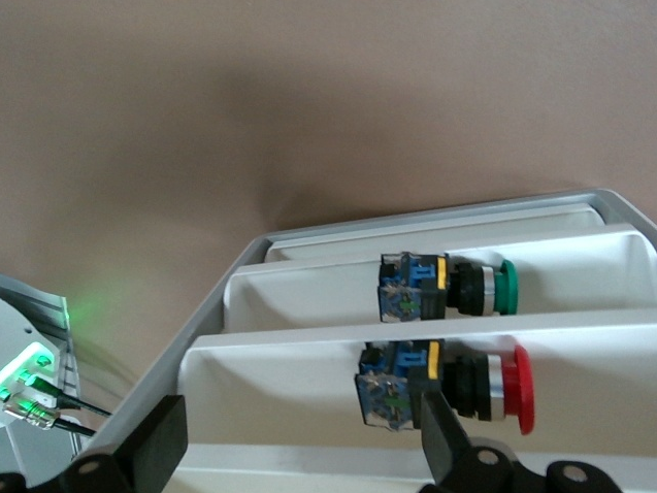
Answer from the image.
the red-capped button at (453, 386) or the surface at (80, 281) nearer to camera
the red-capped button at (453, 386)

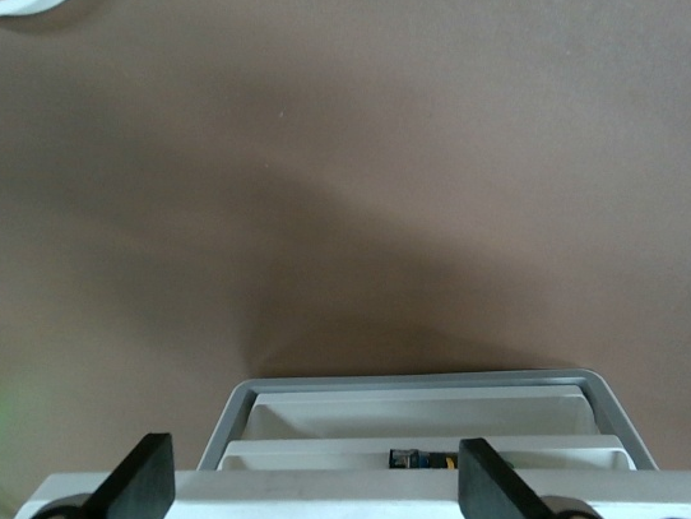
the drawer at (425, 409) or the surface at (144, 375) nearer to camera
the drawer at (425, 409)

